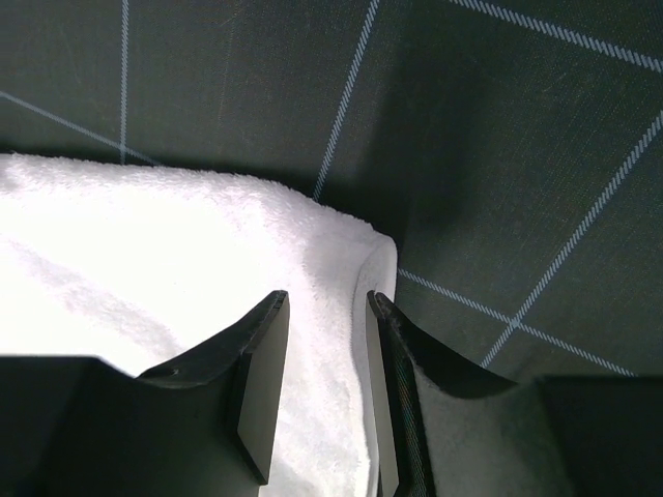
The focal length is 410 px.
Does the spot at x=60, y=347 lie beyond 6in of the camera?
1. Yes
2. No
1. Yes

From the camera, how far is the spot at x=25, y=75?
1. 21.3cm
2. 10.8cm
1. 21.3cm

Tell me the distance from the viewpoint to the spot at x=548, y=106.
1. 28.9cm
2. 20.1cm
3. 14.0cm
3. 14.0cm

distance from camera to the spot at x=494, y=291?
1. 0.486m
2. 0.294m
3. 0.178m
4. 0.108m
3. 0.178m

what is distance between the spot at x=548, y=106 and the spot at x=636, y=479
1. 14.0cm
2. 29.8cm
1. 14.0cm

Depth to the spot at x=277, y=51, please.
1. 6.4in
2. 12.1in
1. 6.4in

